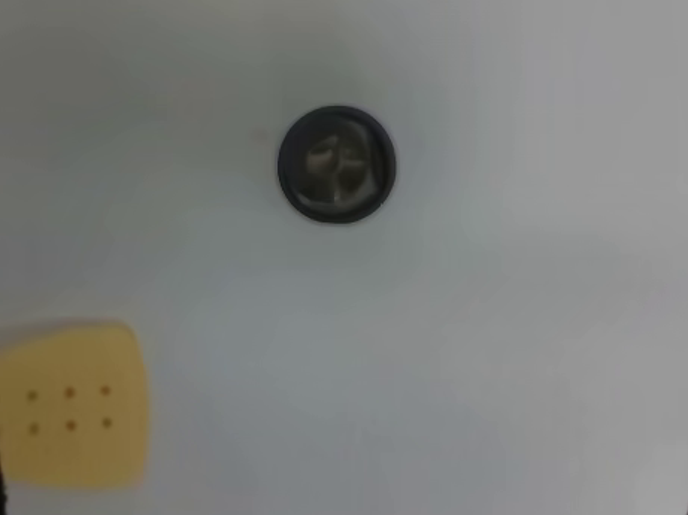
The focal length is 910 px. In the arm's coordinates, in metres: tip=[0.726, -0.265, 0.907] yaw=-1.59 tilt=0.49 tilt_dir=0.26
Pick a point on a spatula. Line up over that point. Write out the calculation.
Spatula: pixel (63, 393)
Going straight down, the gripper lands at: (400, 386)
Gap right in the picture ≈ -0.099 m
Gap up in the picture ≈ -0.003 m
Picture right, in the arm's axes = (cos(yaw), sin(yaw)) = (cos(-1.59), sin(-1.59)) = (-0.019, -1.000)
Picture up, in the arm's axes = (-sin(yaw), cos(yaw)) = (1.000, -0.019)
Move = gap right * picture right + gap up * picture up = -0.099 * (-0.019, -1.000) + (-0.003) * (1.000, -0.019) = (-0.001, 0.099) m
New position = tip + move = (0.726, -0.265) + (-0.001, 0.099) = (0.725, -0.166) m
Distance to move = sqrt((-0.001)^2 + 0.099^2) = 0.099 m
Lined up to begin with (within 0.02 m)? 0.099 >= 0.02, so no
